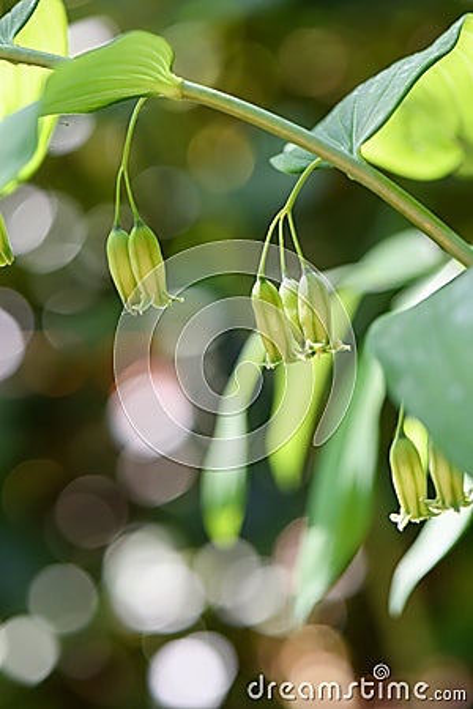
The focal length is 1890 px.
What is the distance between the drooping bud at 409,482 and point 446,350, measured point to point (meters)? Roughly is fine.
0.11m
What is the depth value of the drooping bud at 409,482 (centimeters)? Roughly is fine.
42cm
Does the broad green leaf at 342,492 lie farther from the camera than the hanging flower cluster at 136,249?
yes
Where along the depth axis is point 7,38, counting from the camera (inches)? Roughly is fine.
16in
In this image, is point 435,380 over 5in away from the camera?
yes
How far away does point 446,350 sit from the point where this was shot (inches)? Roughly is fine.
13in
